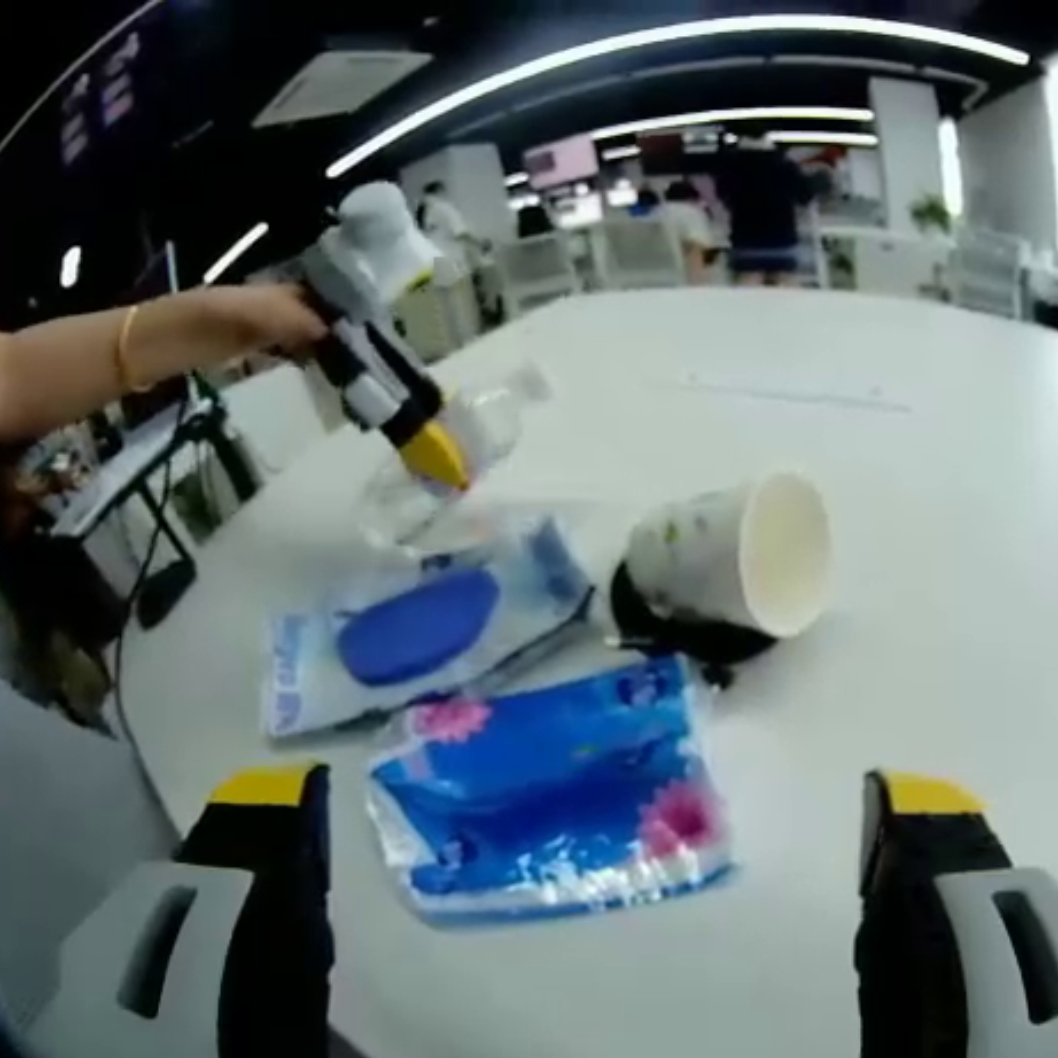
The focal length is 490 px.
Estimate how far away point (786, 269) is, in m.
2.13
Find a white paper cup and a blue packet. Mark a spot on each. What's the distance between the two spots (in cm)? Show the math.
White paper cup: at (733, 556), depth ~ 17.7 cm
Blue packet: at (565, 797), depth ~ 16.7 cm
Difference in the image plane ~ 11.0 cm
Depth difference = 17.7 - 16.7 = 1.0 cm
Total distance = sqrt(difference in the image plane**2 + depth difference**2) = sqrt(11.0**2 + 1.0**2) = 11.0 cm
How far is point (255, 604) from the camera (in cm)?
34.9
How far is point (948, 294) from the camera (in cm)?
196.6
